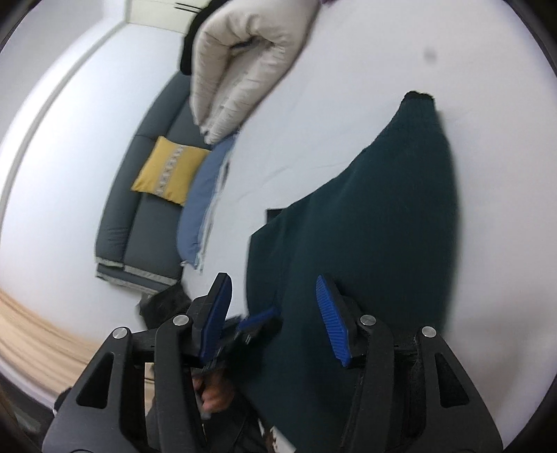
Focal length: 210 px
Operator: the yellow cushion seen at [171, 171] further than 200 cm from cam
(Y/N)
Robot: N
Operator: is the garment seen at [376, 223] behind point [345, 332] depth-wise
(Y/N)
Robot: Y
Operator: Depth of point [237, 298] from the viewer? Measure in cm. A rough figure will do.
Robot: 45
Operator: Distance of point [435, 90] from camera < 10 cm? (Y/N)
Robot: N
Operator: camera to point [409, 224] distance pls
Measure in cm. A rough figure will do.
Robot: 13
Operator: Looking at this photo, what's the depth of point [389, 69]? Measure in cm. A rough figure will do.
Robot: 21
